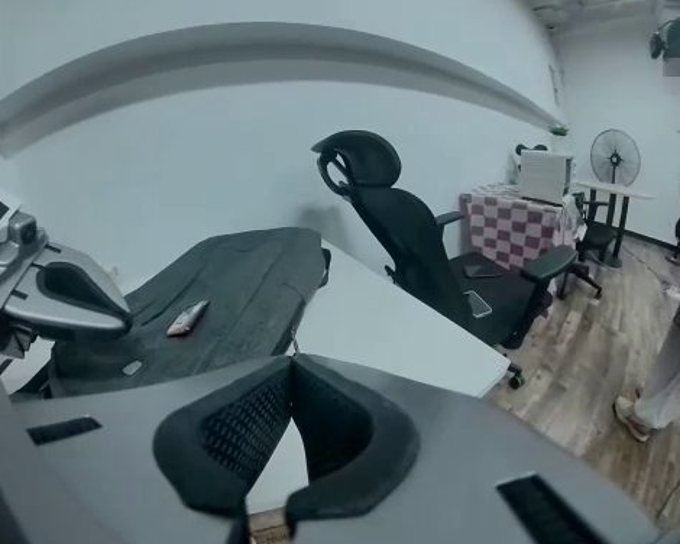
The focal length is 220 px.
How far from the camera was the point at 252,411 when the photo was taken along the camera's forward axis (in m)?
0.076

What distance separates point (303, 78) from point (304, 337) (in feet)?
3.002

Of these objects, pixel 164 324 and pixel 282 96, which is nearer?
pixel 164 324

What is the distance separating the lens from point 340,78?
72.4cm

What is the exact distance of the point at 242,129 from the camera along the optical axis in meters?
0.622

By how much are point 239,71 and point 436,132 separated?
105.8 cm

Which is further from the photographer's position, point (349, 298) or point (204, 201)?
point (204, 201)

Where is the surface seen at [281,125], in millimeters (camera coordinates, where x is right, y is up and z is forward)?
(-202, 549, 686)

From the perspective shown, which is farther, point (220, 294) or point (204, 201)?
point (204, 201)

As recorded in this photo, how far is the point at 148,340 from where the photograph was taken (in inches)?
8.66

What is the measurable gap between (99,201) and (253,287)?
0.750 m

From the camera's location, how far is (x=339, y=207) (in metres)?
0.935

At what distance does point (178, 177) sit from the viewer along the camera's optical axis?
569 millimetres

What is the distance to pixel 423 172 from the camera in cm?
111.7

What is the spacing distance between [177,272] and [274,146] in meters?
0.591

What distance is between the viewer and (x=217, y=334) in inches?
8.56

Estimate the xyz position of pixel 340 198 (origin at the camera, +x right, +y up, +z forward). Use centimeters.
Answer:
(0.9, 31.7, 92.4)

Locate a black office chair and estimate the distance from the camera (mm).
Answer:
(413, 226), 456 mm
